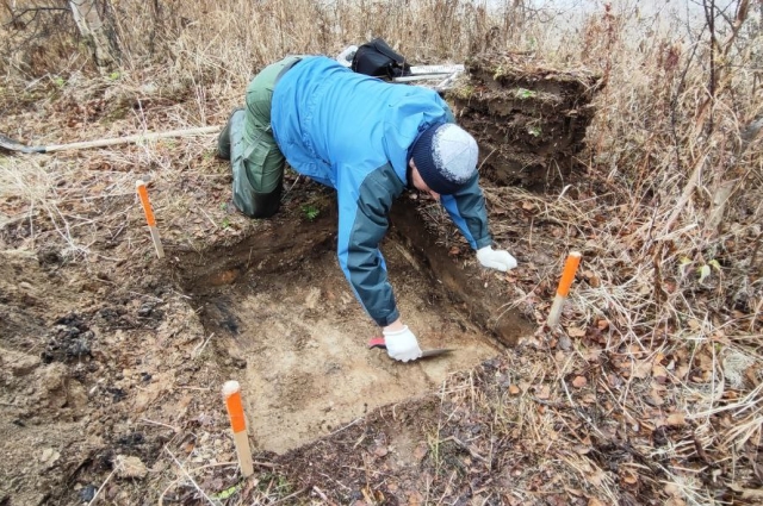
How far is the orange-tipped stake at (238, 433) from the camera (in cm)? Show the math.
Endpoints: (229, 380), (245, 477)
Physical size ≈ 34.3 cm
Size in the image = √((245 − 229)² + (477 − 380)²) = 98 px
Focal length ≈ 460 px
Depth = focal length × physical size / size in the image = 460 × 34.3 / 98 = 161.0 cm
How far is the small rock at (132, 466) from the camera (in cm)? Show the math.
Endpoints: (114, 467), (147, 467)
Physical size ≈ 13.8 cm
Size in the image = 147 − 114 = 33 px
Depth = focal length × physical size / size in the image = 460 × 13.8 / 33 = 192.4 cm
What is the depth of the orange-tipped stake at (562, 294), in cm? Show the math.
Endpoints: (576, 251), (550, 328)
Physical size ≈ 38.8 cm
Size in the image = √((576 − 550)² + (328 − 251)²) = 81 px
Depth = focal length × physical size / size in the image = 460 × 38.8 / 81 = 220.3 cm
